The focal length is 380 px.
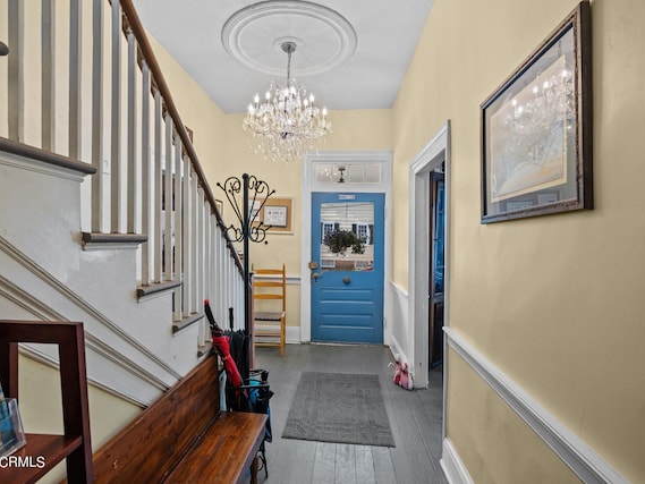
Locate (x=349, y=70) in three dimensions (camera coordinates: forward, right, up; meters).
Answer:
(3.74, 0.26, 1.67)

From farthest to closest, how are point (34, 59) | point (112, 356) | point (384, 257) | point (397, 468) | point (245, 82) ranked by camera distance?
point (384, 257) → point (245, 82) → point (397, 468) → point (34, 59) → point (112, 356)

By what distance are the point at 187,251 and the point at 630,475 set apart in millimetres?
1692

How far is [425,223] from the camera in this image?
11.7ft

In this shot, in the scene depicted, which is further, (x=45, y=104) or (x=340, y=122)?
(x=340, y=122)

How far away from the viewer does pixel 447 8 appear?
2.37m

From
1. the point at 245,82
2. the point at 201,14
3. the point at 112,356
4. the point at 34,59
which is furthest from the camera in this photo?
the point at 245,82

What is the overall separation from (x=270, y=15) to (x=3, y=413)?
9.40 feet

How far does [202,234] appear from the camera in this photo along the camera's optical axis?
1947 millimetres

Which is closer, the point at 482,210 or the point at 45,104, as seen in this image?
the point at 45,104

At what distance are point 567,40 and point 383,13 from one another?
1996 millimetres

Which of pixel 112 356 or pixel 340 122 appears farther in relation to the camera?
pixel 340 122

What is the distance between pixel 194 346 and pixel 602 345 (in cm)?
159

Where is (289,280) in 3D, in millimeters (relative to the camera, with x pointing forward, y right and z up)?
(4939, -432, -499)

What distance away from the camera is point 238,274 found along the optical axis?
102 inches

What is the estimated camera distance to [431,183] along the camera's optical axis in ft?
12.3

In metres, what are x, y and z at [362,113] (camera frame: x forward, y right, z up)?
(4.85, 0.50, 1.62)

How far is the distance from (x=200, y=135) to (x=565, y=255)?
3776mm

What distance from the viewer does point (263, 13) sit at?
8.94 ft

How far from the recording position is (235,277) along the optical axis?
2.51 m

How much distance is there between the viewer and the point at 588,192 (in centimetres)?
104

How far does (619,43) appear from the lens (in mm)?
959

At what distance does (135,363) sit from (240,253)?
337cm
